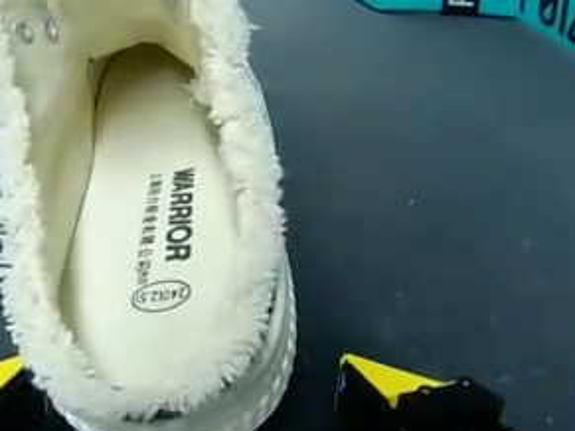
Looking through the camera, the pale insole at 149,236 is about 0.112m away.
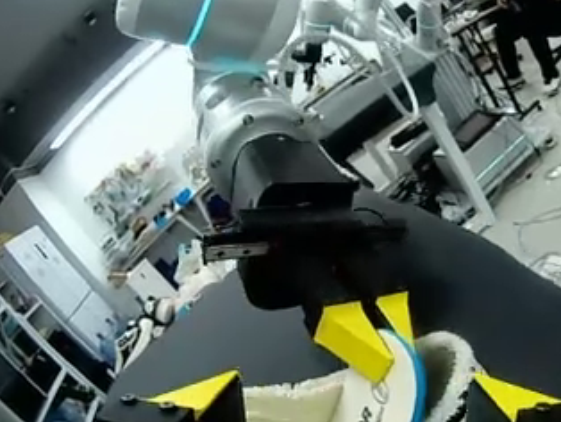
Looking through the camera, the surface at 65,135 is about 4.433m away.
